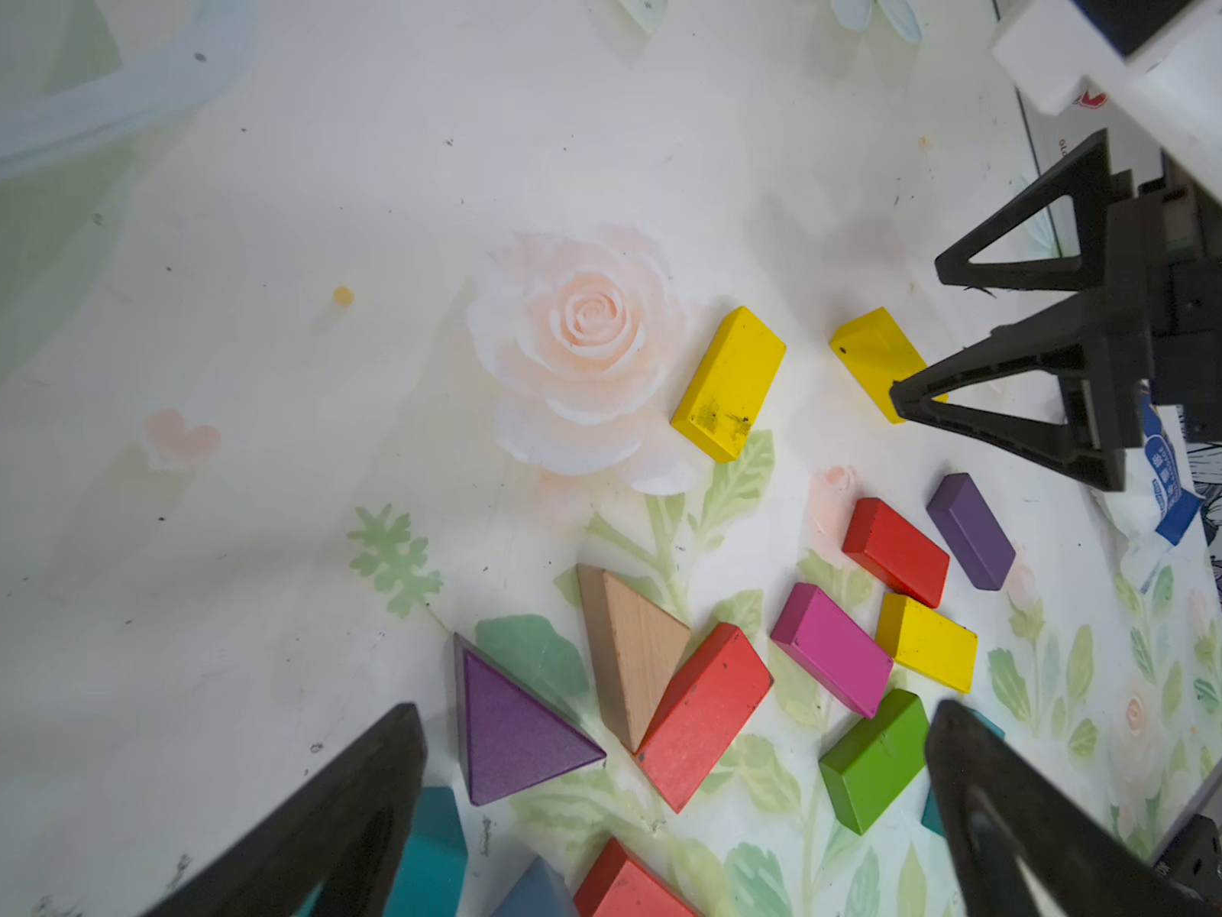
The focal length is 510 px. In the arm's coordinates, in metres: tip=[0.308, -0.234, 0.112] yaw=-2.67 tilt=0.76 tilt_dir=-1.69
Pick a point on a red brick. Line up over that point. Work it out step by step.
Red brick: pixel (703, 715)
Spot straight below the gripper: (547, 628)
Error right in the image ≈ 0.057 m
Error up in the image ≈ -0.034 m
Image right, in the arm's axes = (cos(yaw), sin(yaw)) = (cos(-2.67), sin(-2.67)) = (-0.891, -0.454)
Image up, in the arm's axes = (-sin(yaw), cos(yaw)) = (0.454, -0.891)
Move = error right × image right + error up × image up = 0.057 × (-0.891, -0.454) + (-0.034) × (0.454, -0.891) = (-0.066, 0.004) m
Target = tip + move = (0.308, -0.234) + (-0.066, 0.004) = (0.242, -0.230) m
Distance to move = √((-0.066)² + 0.004²) = 0.066 m
Already lined up (within 0.02 m)? 0.066 ≥ 0.02, so no
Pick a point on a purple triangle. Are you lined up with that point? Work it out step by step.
Purple triangle: pixel (512, 731)
Spot straight below the gripper: (547, 628)
Error right in the image ≈ -0.017 m
Error up in the image ≈ -0.022 m
Image right, in the arm's axes = (cos(yaw), sin(yaw)) = (cos(-2.67), sin(-2.67)) = (-0.891, -0.454)
Image up, in the arm's axes = (-sin(yaw), cos(yaw)) = (0.454, -0.891)
Move = error right × image right + error up × image up = -0.017 × (-0.891, -0.454) + (-0.022) × (0.454, -0.891) = (0.005, 0.027) m
Target = tip + move = (0.308, -0.234) + (0.005, 0.027) = (0.313, -0.207) m
Distance to move = √(0.005² + 0.027²) = 0.027 m
Lined up (within 0.02 m)? 0.027 ≥ 0.02, so no
